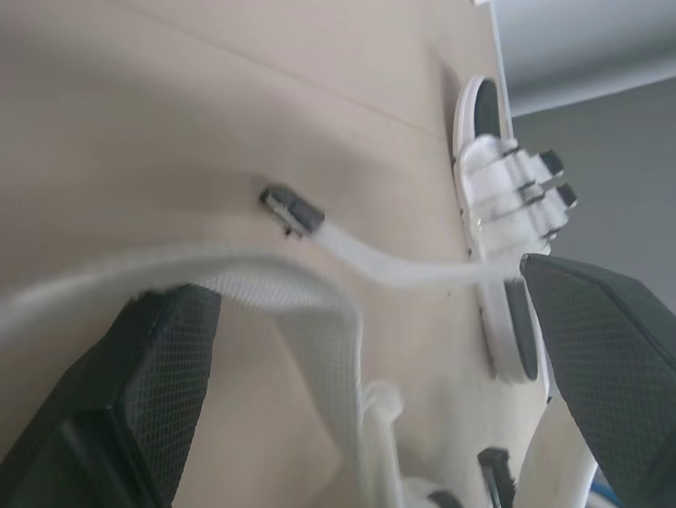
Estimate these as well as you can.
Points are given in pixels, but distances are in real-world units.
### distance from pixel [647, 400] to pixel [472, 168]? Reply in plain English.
The distance from pixel [647, 400] to pixel [472, 168] is 28.9 cm.

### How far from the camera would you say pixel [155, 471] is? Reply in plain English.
The estimated depth of pixel [155, 471] from the camera is 6.4 cm.

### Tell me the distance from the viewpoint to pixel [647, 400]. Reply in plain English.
The estimated depth of pixel [647, 400] from the camera is 6.2 cm.

